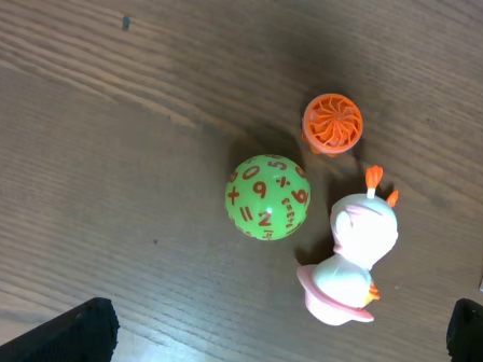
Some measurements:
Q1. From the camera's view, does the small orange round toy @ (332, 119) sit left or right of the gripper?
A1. Right.

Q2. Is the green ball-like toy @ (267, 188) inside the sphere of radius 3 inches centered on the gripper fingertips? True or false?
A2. False.

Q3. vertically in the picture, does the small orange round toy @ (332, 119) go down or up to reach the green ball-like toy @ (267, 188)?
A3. Down.

